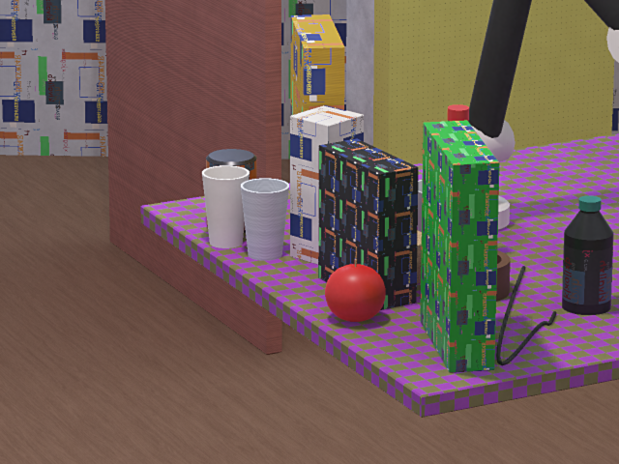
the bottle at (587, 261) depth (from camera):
3.86 m
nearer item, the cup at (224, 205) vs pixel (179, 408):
The cup at (224, 205)
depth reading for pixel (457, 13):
5.83 m
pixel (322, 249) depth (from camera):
4.00 m
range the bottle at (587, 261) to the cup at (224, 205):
0.56 m
